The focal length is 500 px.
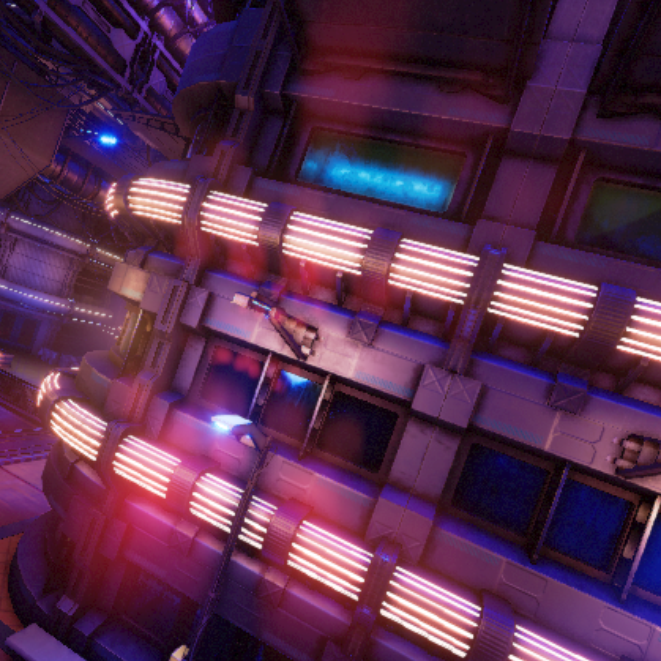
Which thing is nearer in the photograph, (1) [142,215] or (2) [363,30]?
(2) [363,30]

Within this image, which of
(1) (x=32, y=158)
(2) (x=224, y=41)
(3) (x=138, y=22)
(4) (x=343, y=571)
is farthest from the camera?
(1) (x=32, y=158)

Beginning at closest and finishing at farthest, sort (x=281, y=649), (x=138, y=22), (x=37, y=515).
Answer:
(x=281, y=649), (x=37, y=515), (x=138, y=22)

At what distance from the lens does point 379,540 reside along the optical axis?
8.13 m

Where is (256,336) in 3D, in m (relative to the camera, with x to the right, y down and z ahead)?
(-1.42, 0.12, 9.14)

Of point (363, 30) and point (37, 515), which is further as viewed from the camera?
point (37, 515)

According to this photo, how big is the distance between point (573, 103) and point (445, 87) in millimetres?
1954

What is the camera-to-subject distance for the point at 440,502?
8654 mm

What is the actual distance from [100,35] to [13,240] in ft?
71.6

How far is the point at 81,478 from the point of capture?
974 cm

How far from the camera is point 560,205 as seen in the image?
8.78m

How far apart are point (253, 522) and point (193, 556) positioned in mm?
1942

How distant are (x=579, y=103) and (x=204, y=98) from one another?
7112mm

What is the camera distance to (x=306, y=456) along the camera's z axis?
9054 millimetres

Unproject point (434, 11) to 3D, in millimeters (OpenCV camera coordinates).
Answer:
(1460, -4700, 7784)

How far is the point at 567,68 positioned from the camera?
8438mm

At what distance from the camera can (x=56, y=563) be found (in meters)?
9.68

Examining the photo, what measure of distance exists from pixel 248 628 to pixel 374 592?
2731 millimetres

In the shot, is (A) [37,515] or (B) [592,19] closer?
(B) [592,19]

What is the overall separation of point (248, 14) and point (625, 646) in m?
12.1

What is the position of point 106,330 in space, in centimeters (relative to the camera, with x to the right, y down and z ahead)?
(-1872, 2, 3963)

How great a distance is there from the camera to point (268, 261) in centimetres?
888

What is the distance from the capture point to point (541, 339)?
7.94 metres
